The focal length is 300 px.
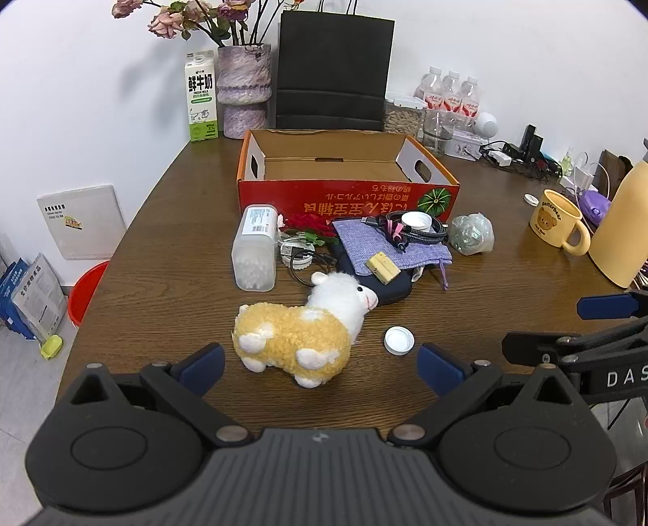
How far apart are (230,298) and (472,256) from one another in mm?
342

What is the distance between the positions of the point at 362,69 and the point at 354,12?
0.20 metres

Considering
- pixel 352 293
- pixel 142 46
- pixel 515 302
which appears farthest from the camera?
pixel 142 46

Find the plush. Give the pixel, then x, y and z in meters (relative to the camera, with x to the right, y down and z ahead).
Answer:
[300,328], at (-0.017, 0.046, 0.238)

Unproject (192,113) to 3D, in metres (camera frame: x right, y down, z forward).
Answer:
(-0.319, -0.388, 0.622)

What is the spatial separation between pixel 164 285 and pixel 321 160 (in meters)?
0.41

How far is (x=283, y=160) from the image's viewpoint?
0.58 metres

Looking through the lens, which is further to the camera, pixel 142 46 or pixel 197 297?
pixel 142 46

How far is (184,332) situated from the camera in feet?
0.94

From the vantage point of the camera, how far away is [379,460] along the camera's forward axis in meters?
0.05

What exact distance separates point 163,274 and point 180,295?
0.05m

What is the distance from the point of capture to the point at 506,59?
615 millimetres

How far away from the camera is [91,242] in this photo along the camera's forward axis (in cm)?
95.6

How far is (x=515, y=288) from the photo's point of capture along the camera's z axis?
0.37 metres

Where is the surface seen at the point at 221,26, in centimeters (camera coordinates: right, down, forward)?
(-22.1, -53.8, 47.7)

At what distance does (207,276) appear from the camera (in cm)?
34.7

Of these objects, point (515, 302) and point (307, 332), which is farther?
point (515, 302)

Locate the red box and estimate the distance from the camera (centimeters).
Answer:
[348, 198], 41.2 centimeters

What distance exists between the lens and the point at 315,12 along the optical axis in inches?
19.13
